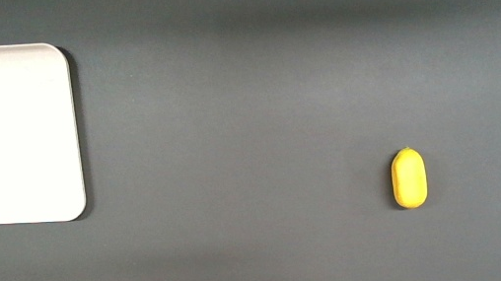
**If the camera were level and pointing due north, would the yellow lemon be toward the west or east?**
east

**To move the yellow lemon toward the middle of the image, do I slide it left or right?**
left

